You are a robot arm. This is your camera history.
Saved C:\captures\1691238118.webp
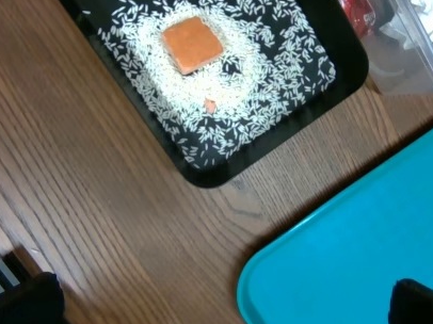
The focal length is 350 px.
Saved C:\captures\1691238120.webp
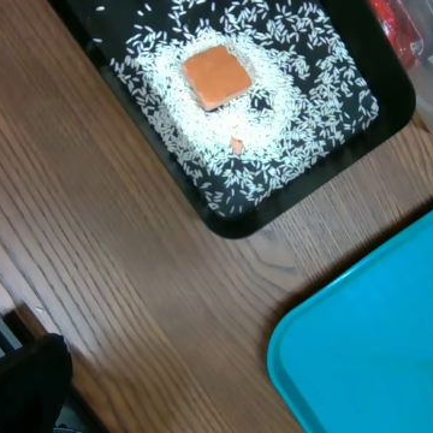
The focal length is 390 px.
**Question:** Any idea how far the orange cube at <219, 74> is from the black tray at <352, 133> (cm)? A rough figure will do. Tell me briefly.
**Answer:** Somewhere around 12 centimetres.

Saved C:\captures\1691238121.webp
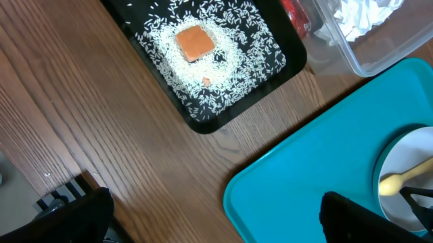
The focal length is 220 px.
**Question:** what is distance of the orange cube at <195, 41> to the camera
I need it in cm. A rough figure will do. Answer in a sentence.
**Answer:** The orange cube at <195, 41> sits about 28 centimetres away.

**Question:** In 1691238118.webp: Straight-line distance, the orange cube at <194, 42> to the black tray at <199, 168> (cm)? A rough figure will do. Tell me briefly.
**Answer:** Somewhere around 11 centimetres.

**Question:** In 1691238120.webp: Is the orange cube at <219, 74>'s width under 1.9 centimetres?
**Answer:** no

